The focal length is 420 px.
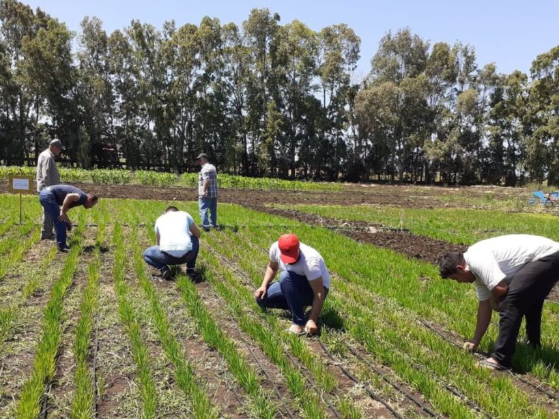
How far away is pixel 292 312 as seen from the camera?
448 cm

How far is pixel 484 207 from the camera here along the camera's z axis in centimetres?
2151

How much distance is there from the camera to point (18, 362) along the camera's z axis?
137 inches

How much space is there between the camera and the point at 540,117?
4437cm

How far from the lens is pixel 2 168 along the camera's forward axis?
26.8 m

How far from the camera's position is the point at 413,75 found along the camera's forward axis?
156ft

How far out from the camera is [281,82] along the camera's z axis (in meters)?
44.2

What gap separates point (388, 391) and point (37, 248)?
647 cm

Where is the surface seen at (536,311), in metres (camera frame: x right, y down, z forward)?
(2.36, 0.94, 3.99)

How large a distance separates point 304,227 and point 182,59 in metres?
37.9

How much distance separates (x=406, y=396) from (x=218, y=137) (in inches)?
1754

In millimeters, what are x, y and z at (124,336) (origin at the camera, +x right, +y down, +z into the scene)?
(-1532, 1251, 4099)

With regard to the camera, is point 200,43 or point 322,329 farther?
point 200,43

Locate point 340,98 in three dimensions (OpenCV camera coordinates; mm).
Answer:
(6741, -12237, 46852)

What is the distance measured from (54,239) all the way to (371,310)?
244 inches

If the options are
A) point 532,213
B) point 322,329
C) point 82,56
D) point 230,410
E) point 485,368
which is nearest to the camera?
point 230,410

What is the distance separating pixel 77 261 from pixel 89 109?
40.6 metres

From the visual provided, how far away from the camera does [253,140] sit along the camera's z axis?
46.0 m

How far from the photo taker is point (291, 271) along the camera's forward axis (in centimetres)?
435

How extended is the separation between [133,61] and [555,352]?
1853 inches

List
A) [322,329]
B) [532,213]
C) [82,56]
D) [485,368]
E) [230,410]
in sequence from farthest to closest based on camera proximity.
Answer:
[82,56], [532,213], [322,329], [485,368], [230,410]

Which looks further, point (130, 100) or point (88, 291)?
point (130, 100)

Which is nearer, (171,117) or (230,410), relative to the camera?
(230,410)
